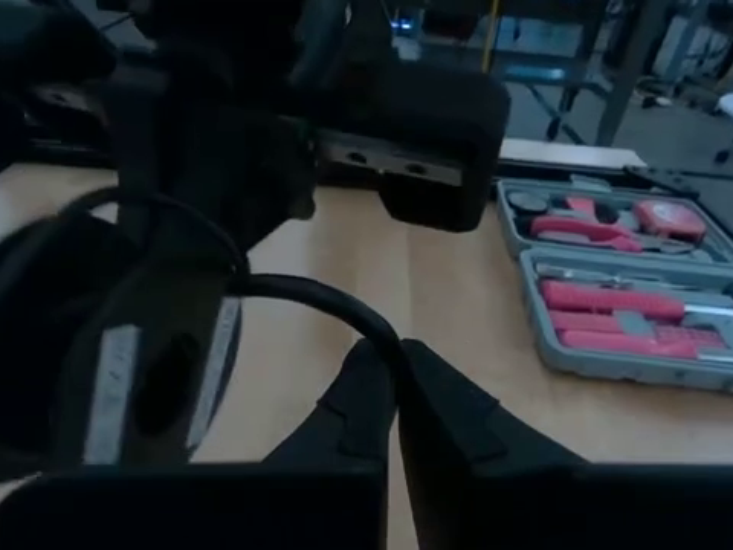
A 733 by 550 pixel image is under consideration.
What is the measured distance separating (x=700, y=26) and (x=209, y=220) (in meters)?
4.524

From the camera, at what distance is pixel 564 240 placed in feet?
1.455

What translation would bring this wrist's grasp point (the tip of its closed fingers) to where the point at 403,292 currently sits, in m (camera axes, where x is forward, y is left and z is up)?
(0.285, -0.023, 0.005)

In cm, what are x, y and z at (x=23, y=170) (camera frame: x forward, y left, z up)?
(49.7, 35.6, 10.9)

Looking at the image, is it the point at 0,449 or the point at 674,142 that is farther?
the point at 674,142

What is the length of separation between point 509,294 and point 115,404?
346 millimetres

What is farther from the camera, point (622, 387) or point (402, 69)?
point (622, 387)

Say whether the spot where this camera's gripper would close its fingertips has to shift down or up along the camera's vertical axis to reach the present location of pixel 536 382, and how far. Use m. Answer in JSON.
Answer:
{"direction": "down", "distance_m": 0.052}

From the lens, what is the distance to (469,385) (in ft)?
0.264

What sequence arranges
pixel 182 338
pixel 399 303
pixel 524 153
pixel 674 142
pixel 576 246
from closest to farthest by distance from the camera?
pixel 182 338 → pixel 399 303 → pixel 576 246 → pixel 524 153 → pixel 674 142

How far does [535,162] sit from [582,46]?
2.635 meters

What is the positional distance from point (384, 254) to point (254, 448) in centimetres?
21.4

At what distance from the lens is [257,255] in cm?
41.5

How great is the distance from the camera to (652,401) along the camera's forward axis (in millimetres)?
329

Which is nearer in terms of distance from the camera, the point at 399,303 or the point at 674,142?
the point at 399,303

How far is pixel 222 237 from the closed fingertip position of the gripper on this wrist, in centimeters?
6.8

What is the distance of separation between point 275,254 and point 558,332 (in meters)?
0.229

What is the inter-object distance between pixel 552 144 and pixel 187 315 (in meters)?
0.635

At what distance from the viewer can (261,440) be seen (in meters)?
0.276

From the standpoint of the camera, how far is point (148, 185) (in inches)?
6.12

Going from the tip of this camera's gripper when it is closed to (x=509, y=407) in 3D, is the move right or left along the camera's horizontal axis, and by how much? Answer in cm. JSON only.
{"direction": "right", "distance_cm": 8.3}

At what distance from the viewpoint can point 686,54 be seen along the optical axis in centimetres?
362.5

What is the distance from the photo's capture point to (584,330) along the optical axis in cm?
34.4

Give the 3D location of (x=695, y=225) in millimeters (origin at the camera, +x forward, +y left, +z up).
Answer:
(478, -310, 47)

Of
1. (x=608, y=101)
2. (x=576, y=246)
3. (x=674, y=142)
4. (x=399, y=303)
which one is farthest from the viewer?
(x=674, y=142)

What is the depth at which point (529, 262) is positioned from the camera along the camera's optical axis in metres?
0.403

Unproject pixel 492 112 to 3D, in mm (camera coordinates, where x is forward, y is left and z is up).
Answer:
(141, -35, 46)
